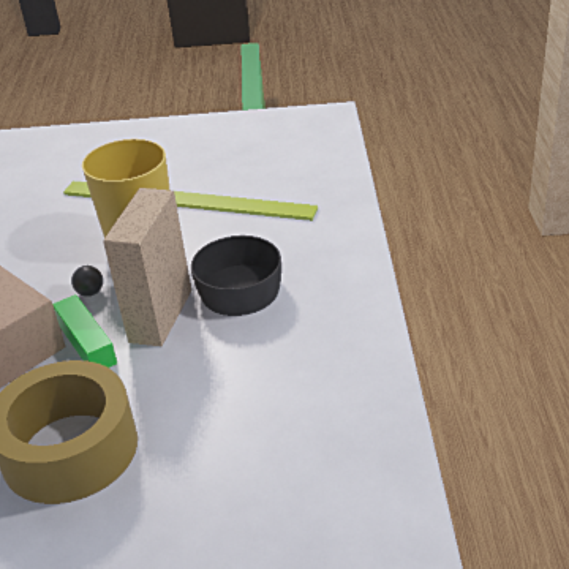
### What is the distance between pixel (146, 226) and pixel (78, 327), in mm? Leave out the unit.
119

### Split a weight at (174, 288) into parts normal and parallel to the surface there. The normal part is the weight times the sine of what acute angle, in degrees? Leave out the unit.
0

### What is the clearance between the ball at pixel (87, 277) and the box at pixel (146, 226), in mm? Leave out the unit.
51

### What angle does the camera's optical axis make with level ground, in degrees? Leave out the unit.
38

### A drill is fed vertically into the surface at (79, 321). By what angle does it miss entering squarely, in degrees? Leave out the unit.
0

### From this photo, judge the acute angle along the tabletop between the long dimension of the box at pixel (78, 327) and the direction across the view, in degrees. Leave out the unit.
58

